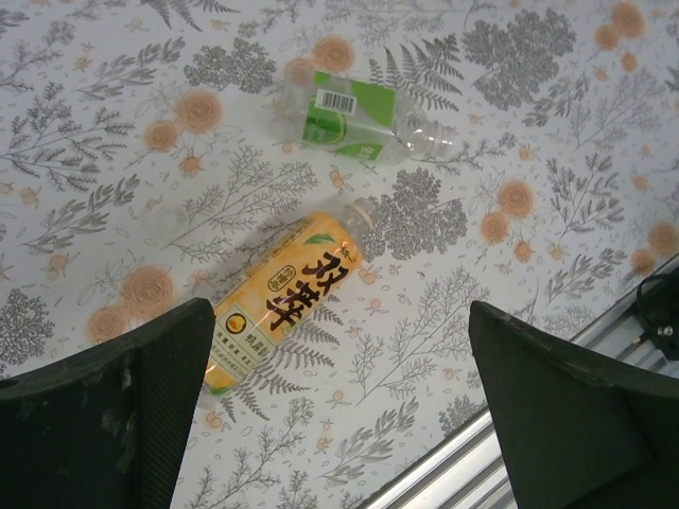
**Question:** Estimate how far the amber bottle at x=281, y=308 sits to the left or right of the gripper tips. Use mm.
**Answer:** left: 43

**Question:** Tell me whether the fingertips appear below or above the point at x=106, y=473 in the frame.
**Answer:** above

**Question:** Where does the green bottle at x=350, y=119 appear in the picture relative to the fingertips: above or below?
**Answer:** above

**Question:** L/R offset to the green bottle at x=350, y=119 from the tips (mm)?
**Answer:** right: 8

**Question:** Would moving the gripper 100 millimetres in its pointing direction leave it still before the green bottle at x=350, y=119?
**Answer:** yes

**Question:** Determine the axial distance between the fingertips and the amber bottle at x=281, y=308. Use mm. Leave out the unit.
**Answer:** 90

